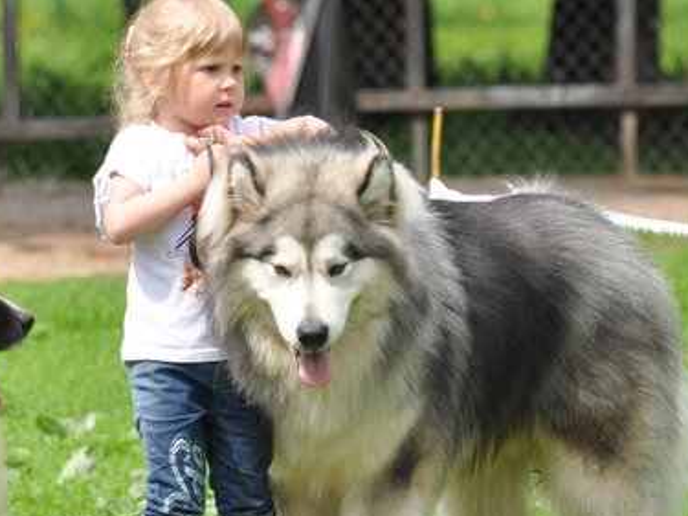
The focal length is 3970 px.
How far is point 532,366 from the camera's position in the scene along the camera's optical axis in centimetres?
1168

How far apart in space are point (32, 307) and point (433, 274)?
39.2ft

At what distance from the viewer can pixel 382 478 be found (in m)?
11.0

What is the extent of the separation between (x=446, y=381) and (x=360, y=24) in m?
21.8

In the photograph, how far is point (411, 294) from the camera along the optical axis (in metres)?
10.7

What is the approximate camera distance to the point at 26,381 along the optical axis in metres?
19.5

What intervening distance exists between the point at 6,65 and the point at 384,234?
17.4 metres

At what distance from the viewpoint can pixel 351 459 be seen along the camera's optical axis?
1098cm

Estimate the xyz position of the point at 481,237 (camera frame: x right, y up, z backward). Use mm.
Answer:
(407, 60, -11734)

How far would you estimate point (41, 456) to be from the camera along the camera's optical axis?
16798 millimetres

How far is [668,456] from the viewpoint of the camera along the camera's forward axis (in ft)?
39.5

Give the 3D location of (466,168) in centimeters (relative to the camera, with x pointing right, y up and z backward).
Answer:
(100, 73, -3222)

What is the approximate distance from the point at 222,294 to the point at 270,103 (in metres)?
16.6

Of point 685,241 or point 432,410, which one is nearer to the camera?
point 432,410

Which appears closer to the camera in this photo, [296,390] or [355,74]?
[296,390]

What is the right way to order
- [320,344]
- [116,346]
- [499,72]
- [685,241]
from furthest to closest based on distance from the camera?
[499,72], [685,241], [116,346], [320,344]

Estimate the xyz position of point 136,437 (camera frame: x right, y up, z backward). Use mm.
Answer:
(-903, -783, -17278)

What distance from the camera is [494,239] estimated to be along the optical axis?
463 inches

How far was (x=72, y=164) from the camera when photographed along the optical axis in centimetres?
3236

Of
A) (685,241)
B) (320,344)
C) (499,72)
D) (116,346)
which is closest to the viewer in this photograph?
(320,344)

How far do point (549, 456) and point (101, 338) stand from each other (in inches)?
382

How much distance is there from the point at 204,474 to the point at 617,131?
921 inches

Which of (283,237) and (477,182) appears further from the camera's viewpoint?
(477,182)
